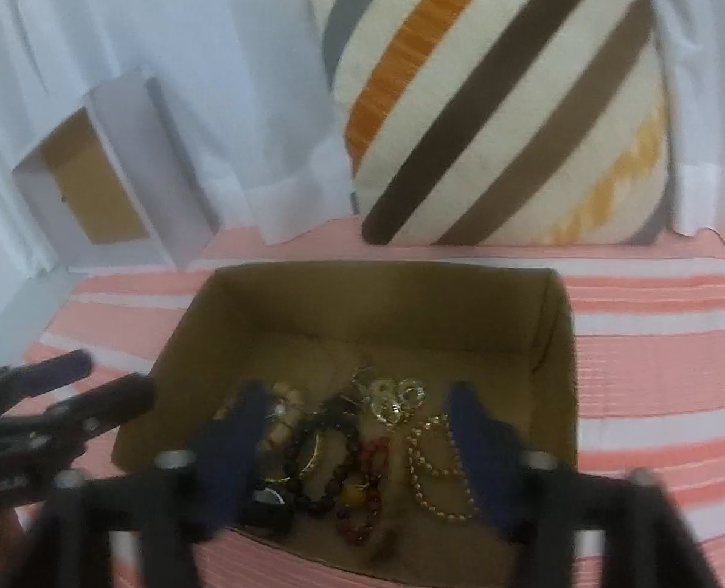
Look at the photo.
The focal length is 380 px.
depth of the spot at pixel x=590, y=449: 219 millimeters.
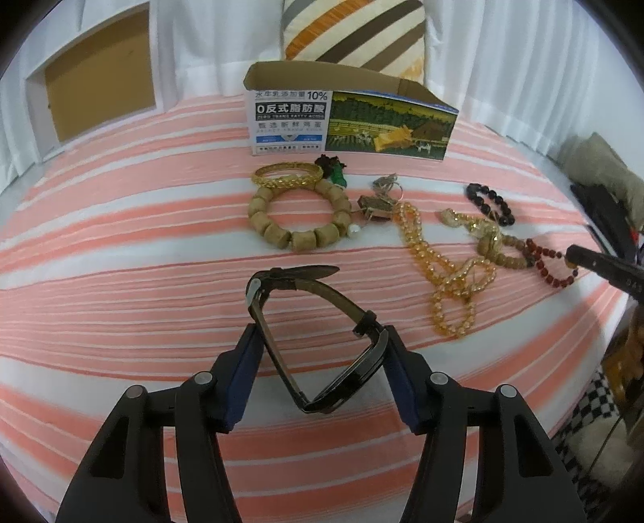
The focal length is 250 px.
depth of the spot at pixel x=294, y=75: 339 millimeters.
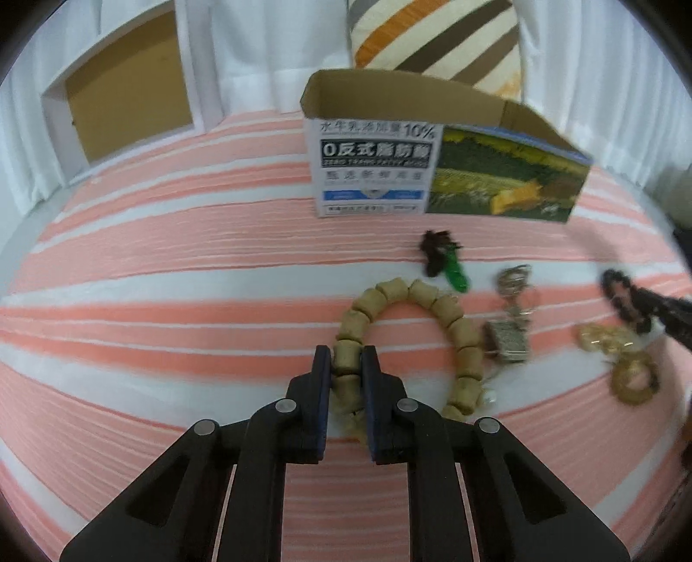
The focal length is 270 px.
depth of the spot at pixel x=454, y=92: 273 millimeters.
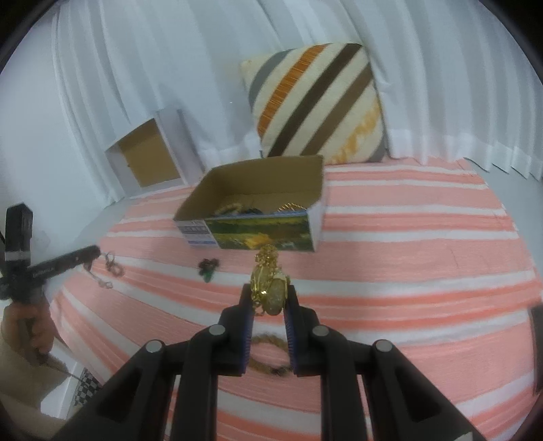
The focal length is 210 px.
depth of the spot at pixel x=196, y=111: 630 millimeters.
